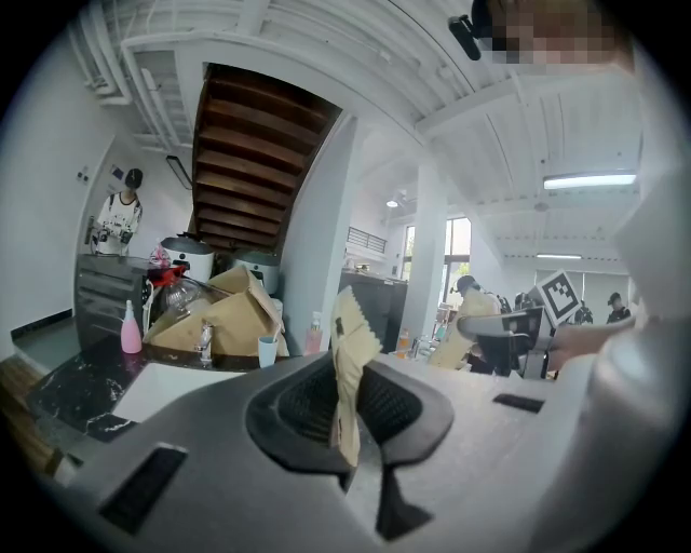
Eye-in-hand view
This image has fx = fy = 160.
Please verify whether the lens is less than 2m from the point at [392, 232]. No
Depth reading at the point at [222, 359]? 0.55m
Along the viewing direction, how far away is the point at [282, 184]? 1.72m
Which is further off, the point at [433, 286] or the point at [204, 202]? The point at [204, 202]
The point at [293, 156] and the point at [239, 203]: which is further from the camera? The point at [239, 203]
